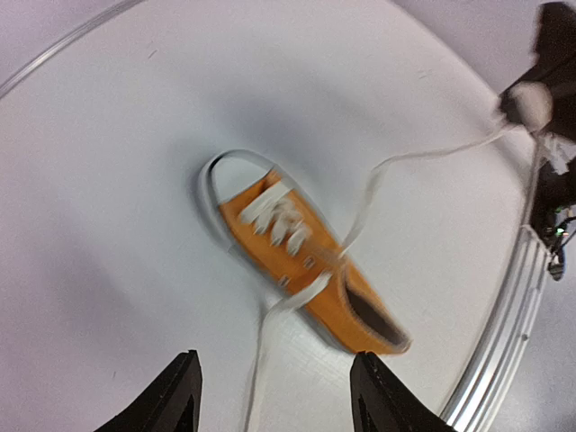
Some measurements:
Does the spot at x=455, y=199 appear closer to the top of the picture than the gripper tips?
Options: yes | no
yes
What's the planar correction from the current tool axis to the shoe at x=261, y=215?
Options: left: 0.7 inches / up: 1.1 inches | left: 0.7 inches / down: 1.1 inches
left: 0.7 inches / down: 1.1 inches
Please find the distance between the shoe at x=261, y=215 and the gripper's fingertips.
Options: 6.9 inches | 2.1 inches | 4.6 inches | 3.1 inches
6.9 inches
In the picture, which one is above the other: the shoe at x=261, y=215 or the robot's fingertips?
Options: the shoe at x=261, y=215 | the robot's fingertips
the shoe at x=261, y=215
